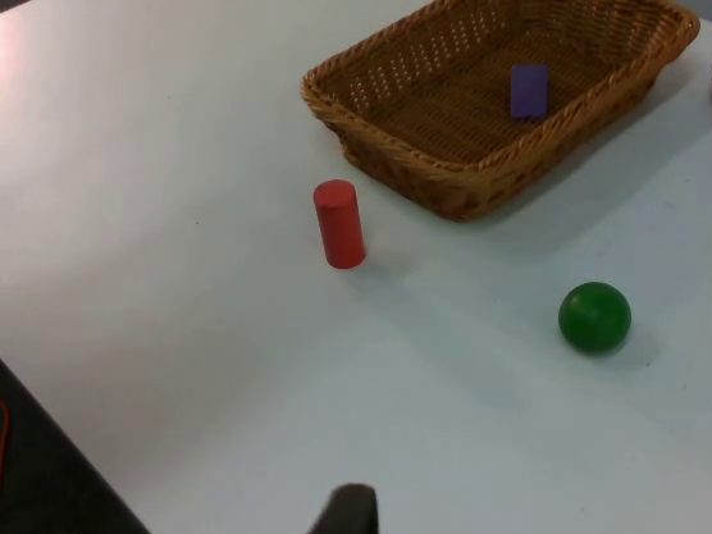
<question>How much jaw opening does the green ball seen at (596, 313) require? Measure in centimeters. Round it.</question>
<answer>4 cm</answer>
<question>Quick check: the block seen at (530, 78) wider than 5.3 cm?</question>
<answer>nope</answer>
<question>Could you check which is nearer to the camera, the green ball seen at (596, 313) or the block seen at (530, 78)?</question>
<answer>the green ball</answer>
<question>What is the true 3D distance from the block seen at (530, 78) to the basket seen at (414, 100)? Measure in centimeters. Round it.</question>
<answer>10 cm</answer>
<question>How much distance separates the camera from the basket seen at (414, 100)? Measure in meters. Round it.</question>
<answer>0.68 m</answer>
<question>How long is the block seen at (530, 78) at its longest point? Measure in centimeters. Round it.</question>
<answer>4 cm</answer>
